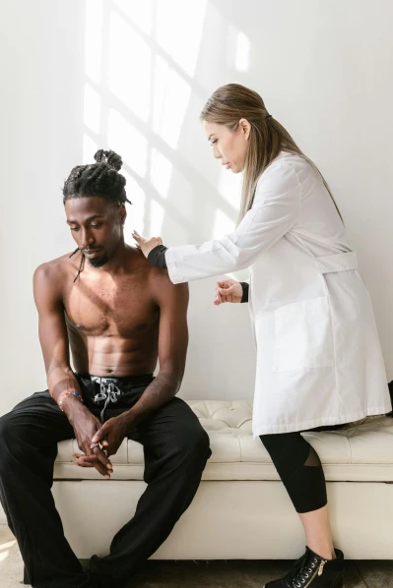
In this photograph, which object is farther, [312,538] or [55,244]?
[55,244]

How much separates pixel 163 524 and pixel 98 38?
1.88m

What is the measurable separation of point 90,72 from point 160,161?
445 millimetres

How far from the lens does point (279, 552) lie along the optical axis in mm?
2374

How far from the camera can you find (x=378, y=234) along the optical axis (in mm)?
2984

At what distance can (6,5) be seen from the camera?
9.43 ft

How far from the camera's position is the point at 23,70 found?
2892mm

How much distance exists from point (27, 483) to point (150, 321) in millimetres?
684

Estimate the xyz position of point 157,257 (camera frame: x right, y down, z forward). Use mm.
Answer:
(-125, -117, 2303)

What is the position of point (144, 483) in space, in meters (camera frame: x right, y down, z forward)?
(-0.17, 0.62, 2.36)

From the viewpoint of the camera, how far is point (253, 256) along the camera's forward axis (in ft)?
7.28

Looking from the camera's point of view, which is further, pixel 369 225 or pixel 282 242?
pixel 369 225

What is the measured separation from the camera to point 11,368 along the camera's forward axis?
2979 mm

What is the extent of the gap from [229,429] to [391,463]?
1.87 ft

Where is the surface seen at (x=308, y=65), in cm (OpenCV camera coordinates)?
(45, -92, 291)

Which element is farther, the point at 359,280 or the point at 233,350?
the point at 233,350

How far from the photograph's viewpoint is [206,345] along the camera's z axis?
3028 mm

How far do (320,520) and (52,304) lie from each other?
45.3 inches

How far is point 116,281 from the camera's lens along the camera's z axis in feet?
8.29

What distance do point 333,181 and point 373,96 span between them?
0.37 metres

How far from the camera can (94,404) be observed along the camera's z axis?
2.50 m
